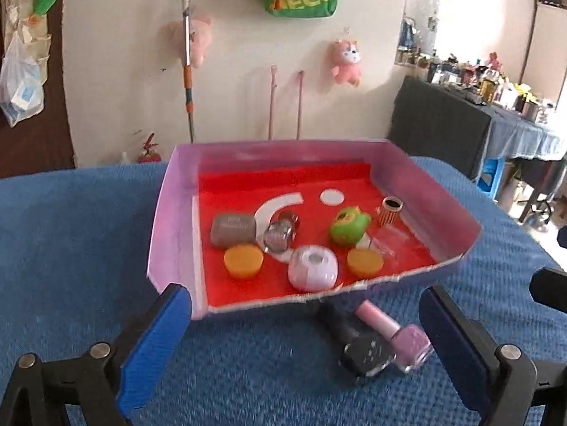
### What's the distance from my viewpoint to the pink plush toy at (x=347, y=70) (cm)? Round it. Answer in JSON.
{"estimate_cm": 136}

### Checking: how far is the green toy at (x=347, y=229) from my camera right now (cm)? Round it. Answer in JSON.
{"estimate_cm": 32}

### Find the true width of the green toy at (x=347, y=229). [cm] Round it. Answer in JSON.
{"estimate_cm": 3}

